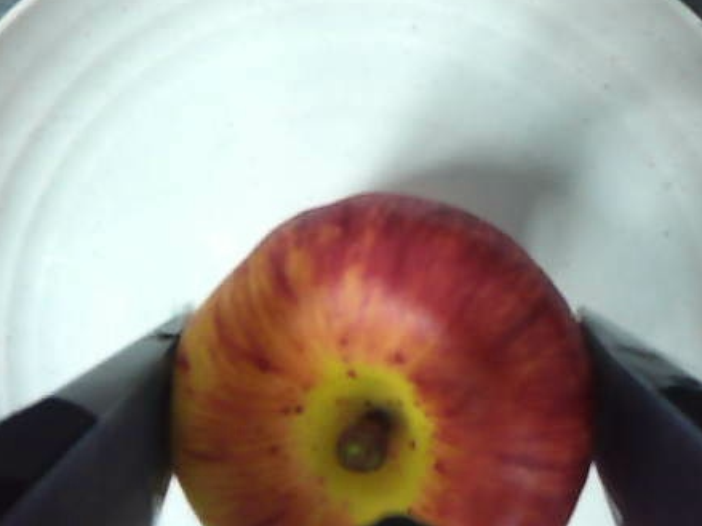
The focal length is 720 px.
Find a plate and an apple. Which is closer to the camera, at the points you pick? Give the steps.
Plate: at (269, 51), depth ≈ 15.8 cm
Apple: at (386, 363), depth ≈ 9.6 cm
Depths: 9.6 < 15.8
Answer: apple
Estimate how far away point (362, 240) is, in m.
0.102
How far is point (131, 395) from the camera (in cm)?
10.0
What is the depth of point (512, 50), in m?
0.150
